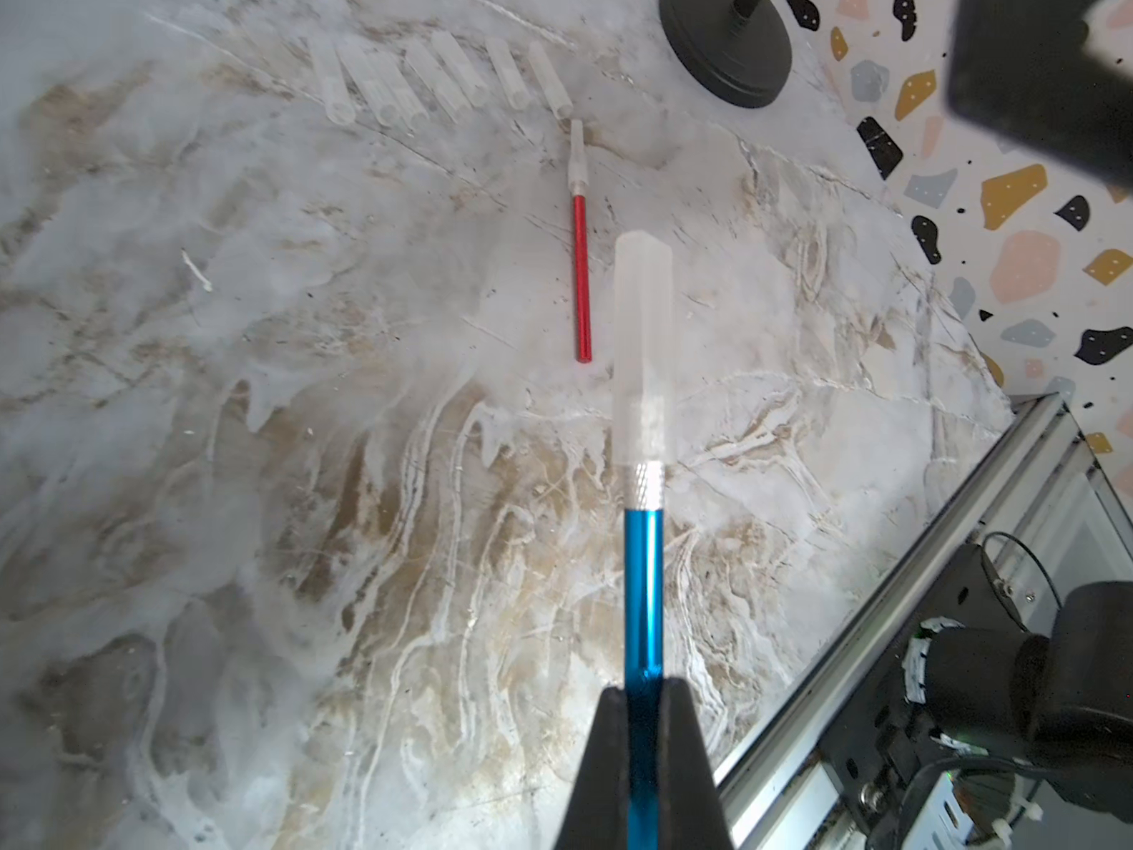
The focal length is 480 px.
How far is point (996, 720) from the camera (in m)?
0.26
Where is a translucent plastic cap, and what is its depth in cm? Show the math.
Pixel: (644, 365)
Endpoints: (643, 232), (643, 461)
Size in pixels = 461 − 232 = 229 px
Physical size ≈ 4.2 cm
Distance from the camera = focal length × physical size / size in pixels = 480 × 4.2 / 229 = 8.8 cm
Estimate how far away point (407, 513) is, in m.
0.21
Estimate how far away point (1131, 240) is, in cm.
39.4
